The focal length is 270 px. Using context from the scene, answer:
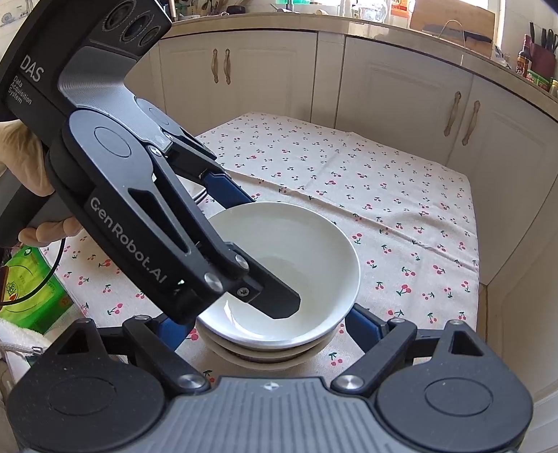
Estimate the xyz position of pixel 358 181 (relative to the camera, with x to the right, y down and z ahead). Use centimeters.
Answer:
(13.0, -7.4, 42.3)

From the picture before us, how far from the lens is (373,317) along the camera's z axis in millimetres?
111

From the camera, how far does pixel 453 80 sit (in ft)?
1.780

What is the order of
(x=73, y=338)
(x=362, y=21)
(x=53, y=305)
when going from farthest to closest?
(x=362, y=21), (x=53, y=305), (x=73, y=338)

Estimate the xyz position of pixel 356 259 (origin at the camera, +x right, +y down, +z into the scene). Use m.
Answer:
(0.045, 0.019, 0.152)

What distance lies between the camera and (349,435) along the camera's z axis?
0.037 metres

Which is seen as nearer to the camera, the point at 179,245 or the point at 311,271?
the point at 179,245

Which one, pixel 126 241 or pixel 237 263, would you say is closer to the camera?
pixel 126 241

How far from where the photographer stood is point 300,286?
17.8 centimetres

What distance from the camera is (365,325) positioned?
4.32 inches

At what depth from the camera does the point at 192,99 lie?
1.037 meters

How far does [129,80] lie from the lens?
1146 millimetres

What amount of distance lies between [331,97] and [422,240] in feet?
2.034

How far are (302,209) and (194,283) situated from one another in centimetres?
12.0

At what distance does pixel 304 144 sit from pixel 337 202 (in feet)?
0.634

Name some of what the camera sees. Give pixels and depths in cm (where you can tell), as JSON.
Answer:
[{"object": "cherry-print worktop", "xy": [407, 210], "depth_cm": 35.9}, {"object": "green package", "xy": [31, 282]}]

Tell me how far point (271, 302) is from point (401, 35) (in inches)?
29.00

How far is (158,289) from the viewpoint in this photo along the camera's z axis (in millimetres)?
72
